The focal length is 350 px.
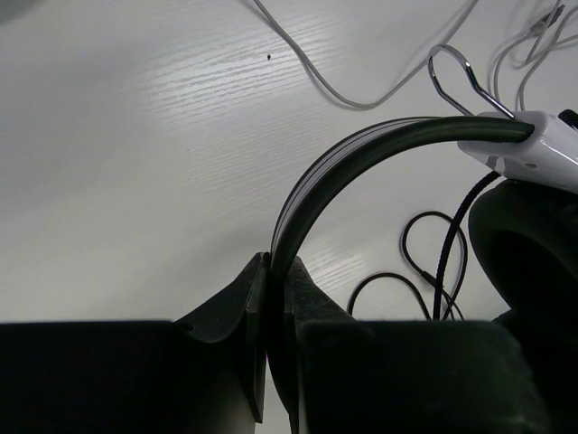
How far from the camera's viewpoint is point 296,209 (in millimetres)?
115

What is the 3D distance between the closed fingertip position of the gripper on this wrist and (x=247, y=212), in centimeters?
18.0

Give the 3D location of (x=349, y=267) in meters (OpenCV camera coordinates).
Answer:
(0.060, 0.047, 0.367)

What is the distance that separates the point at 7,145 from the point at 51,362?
30.1 cm

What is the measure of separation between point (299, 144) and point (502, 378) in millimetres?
317

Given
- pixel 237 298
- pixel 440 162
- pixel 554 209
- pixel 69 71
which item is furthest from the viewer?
pixel 440 162

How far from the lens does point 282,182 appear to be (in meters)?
0.33

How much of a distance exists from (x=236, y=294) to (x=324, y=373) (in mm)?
69

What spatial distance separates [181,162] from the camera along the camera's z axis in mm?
301

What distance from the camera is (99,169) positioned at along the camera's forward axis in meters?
0.28

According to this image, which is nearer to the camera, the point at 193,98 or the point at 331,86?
the point at 193,98

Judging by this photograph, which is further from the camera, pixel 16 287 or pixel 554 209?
pixel 16 287

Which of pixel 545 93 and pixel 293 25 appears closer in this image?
pixel 293 25

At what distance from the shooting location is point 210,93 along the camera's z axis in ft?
0.99

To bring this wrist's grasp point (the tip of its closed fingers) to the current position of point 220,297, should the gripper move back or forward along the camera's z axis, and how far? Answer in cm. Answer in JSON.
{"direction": "back", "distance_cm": 5.4}

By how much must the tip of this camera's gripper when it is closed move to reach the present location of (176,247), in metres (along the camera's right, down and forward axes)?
(-0.094, 0.006, 0.156)

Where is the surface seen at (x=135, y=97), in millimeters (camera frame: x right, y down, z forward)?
(-127, -101, 283)

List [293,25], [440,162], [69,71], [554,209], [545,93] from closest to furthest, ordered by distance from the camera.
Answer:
[554,209] < [69,71] < [293,25] < [440,162] < [545,93]

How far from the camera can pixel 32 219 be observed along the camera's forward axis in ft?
0.88

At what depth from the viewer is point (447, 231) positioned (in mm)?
406

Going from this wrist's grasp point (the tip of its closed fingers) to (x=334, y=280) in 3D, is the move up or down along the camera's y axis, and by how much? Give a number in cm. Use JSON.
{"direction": "down", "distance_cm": 4.4}

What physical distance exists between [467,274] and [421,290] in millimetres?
69

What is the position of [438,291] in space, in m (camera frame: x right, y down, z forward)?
(0.167, 0.079, 0.401)

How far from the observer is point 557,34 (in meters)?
0.44

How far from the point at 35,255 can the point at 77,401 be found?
0.30m

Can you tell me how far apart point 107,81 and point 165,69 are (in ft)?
0.15

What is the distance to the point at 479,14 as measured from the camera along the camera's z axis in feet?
1.29
